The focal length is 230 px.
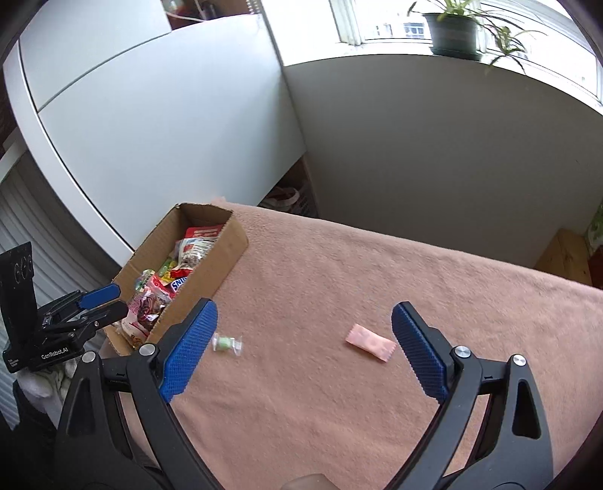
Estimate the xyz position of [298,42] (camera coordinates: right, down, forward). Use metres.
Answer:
(-0.014, -0.666, 0.582)

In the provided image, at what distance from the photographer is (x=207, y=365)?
0.766 feet

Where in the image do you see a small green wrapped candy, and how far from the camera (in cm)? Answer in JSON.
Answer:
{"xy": [226, 342], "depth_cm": 24.4}

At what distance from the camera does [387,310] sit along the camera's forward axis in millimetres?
233

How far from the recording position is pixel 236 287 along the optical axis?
0.309 metres

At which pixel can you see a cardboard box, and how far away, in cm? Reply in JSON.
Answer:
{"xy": [222, 259], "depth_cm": 30.8}

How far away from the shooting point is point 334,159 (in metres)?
0.758

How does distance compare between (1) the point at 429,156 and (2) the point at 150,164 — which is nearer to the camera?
(2) the point at 150,164

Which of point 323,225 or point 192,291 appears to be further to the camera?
point 323,225

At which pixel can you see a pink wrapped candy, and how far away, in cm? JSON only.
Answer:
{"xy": [371, 343], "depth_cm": 21.0}

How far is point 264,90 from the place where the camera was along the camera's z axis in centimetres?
55.1

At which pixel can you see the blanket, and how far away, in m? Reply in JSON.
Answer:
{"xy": [358, 282], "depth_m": 0.265}

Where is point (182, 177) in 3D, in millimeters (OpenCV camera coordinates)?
(-253, -127, 431)

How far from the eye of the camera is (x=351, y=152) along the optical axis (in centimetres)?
70.5

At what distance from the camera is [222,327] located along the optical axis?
26.9 cm

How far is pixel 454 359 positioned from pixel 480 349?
0.180m

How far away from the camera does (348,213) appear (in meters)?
0.923

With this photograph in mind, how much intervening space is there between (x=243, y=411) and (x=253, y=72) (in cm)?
70.4

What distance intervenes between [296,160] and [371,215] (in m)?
0.352

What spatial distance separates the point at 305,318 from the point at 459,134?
594 mm

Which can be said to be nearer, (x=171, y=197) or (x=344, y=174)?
(x=171, y=197)
